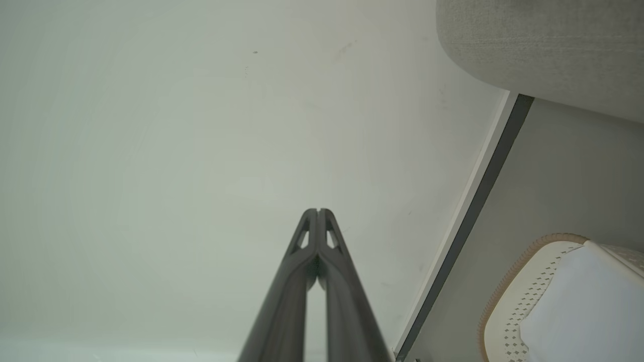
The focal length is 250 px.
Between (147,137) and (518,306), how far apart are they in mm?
801

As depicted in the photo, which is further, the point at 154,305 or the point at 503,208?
the point at 154,305

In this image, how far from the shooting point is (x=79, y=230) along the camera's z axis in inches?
25.01

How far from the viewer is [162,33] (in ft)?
1.43

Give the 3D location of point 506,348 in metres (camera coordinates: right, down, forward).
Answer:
(0.348, 0.274, 0.434)

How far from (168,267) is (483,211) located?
0.91 metres

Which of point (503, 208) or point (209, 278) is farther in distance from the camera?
point (209, 278)

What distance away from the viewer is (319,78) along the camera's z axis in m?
0.48

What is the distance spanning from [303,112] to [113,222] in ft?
1.88

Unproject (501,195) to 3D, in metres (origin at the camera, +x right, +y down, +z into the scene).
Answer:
(0.458, -0.012, 0.601)

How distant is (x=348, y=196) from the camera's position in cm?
61.7

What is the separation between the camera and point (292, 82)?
1.596 feet

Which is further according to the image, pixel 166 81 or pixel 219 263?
pixel 219 263

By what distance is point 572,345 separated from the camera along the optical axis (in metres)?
0.35

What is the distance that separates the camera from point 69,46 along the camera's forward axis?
1.428 feet

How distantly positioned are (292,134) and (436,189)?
384mm

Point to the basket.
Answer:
[507, 281]

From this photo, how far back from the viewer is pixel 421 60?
0.47 m
